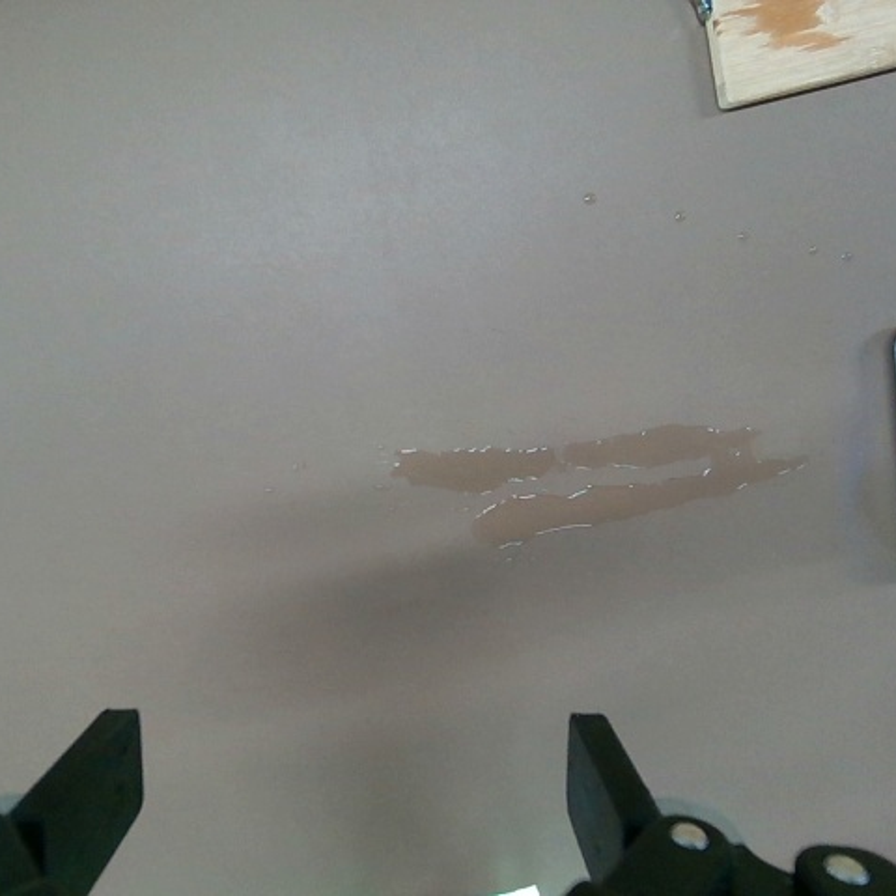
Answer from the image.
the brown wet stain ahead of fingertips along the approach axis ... 40.8 centimetres
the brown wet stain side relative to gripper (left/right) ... right
